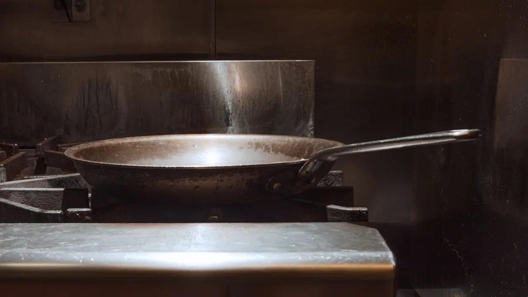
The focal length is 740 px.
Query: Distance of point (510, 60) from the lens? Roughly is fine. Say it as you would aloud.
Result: ninety-six centimetres
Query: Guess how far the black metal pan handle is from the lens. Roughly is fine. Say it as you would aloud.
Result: seventy-three centimetres
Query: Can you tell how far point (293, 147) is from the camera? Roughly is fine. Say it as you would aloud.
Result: ninety-nine centimetres
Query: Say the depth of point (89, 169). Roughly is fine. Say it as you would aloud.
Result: eighty-two centimetres
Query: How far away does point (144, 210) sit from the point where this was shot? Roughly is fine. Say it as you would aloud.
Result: eighty-seven centimetres
